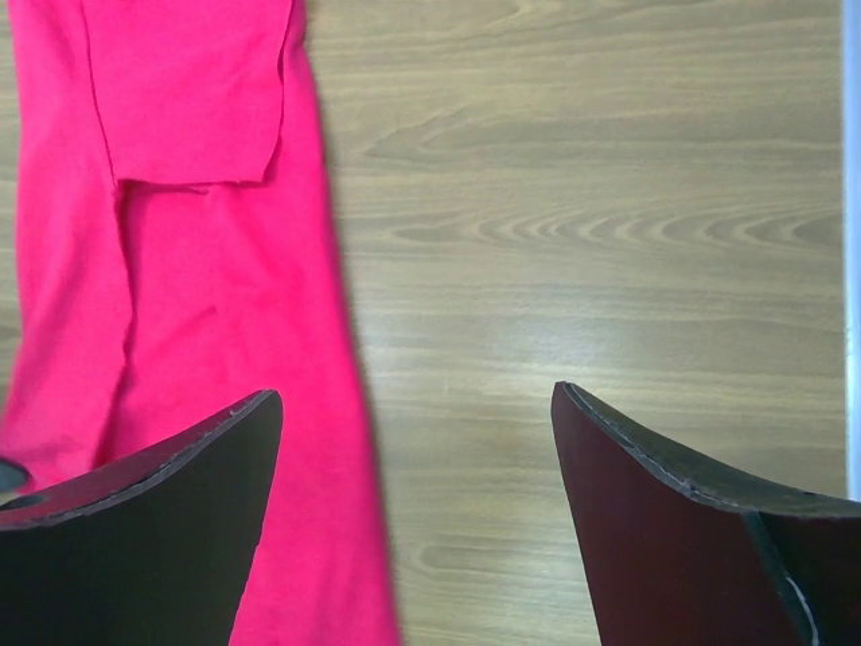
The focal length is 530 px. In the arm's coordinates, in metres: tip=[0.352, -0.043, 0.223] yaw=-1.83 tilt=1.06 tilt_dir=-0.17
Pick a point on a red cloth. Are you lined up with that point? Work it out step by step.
Red cloth: pixel (180, 281)
Spot straight below the gripper: (474, 412)
Gap right in the picture ≈ -0.206 m
Gap up in the picture ≈ 0.094 m
Picture right, in the arm's axes = (cos(yaw), sin(yaw)) = (cos(-1.83), sin(-1.83)) = (-0.256, -0.967)
Picture up, in the arm's axes = (-sin(yaw), cos(yaw)) = (0.967, -0.256)
Move = gap right × picture right + gap up × picture up = -0.206 × (-0.256, -0.967) + 0.094 × (0.967, -0.256) = (0.144, 0.175) m
New position = tip + move = (0.352, -0.043) + (0.144, 0.175) = (0.496, 0.132) m
Length of the move = √(0.144² + 0.175²) = 0.227 m
Lined up (within 0.02 m)? 0.227 ≥ 0.02, so no
